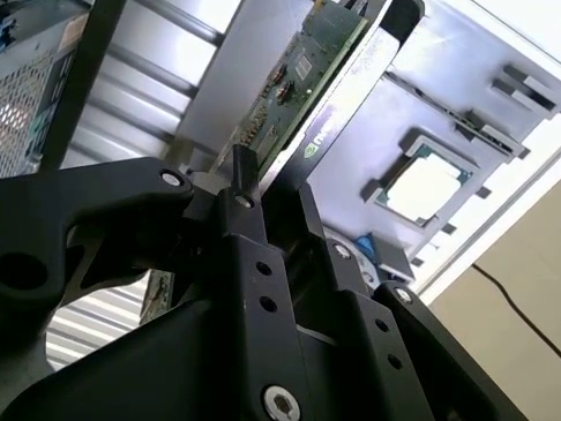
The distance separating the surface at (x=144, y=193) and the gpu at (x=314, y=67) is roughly 2.7 in.
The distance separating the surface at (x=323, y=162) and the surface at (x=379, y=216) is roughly 2.6 in.
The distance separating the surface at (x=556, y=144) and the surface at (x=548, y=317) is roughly 61.1 in.
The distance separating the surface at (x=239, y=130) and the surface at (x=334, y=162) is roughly 6.8 in.
